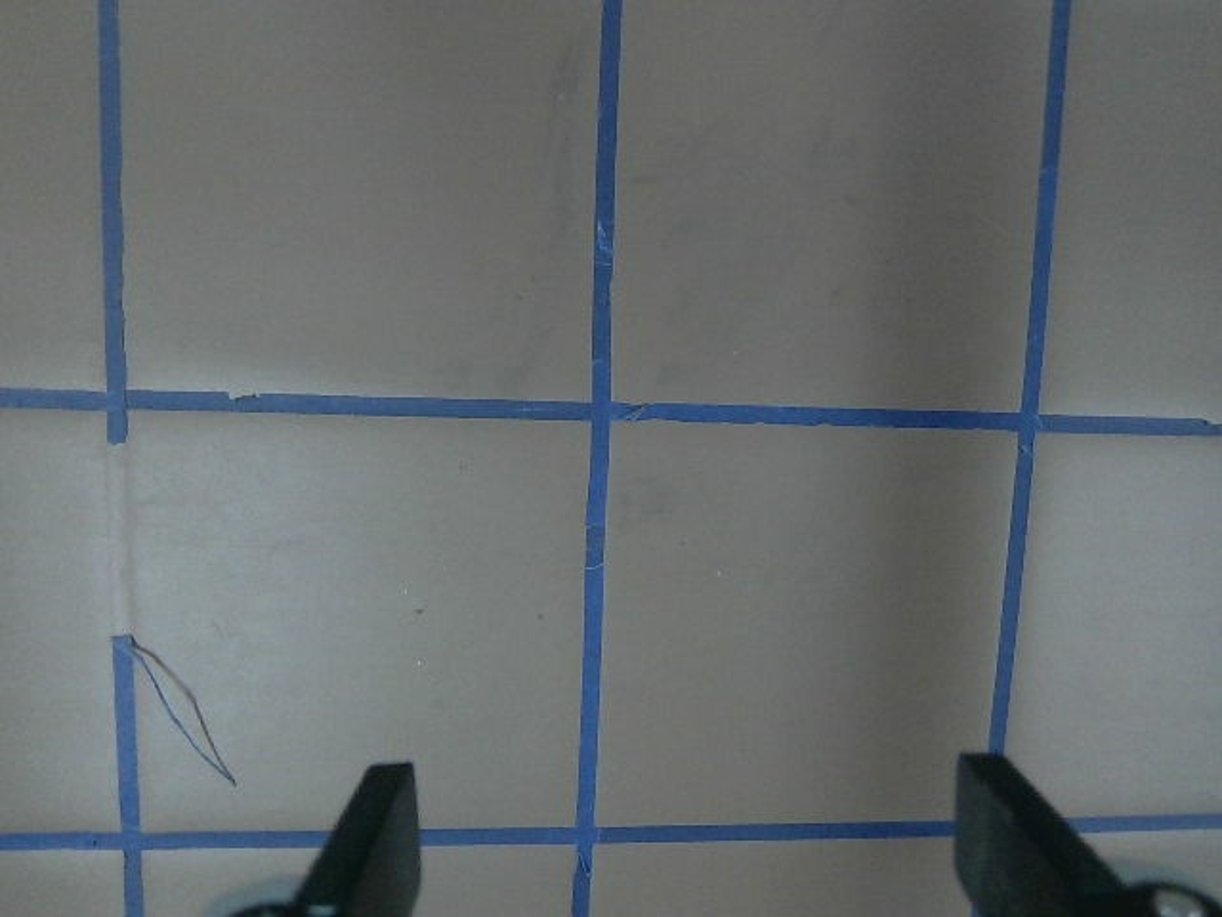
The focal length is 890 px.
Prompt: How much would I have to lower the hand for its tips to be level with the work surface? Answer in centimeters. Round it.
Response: 32

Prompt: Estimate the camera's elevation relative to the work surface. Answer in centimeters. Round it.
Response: 47

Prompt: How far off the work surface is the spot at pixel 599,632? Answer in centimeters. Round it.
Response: 0

